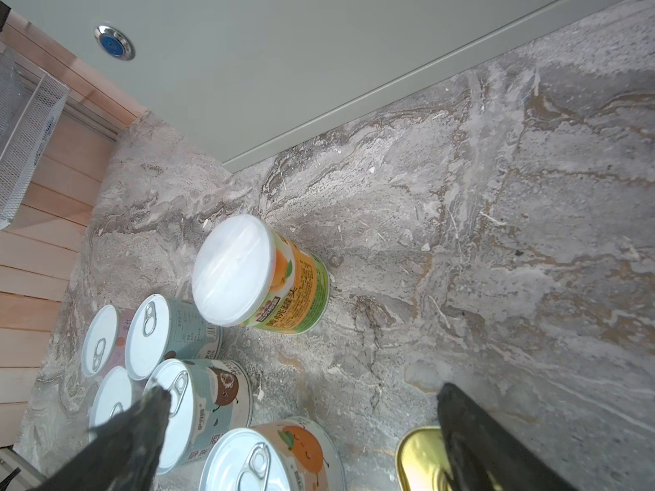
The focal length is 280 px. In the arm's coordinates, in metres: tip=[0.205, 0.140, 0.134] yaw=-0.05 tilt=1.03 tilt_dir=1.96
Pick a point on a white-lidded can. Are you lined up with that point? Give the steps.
White-lidded can: at (104, 340)
Going straight down, the gripper lands at: (401, 386)
Gap right in the picture: about -0.316 m
Gap up in the picture: about 0.042 m
Picture right, in the arm's axes = (cos(yaw), sin(yaw)) = (cos(-0.05), sin(-0.05)) = (0.999, -0.050)
Picture up, in the arm's axes = (-sin(yaw), cos(yaw)) = (0.050, 0.999)
Move = gap right * picture right + gap up * picture up = -0.316 * (0.999, -0.050) + 0.042 * (0.050, 0.999) = (-0.314, 0.058) m
Goal = tip + move = (0.205, 0.140) + (-0.314, 0.058) = (-0.109, 0.198) m
Length of the move = sqrt((-0.314)^2 + 0.058^2) = 0.319 m
Lined up (within 0.02 m)? 0.319 >= 0.02, so no
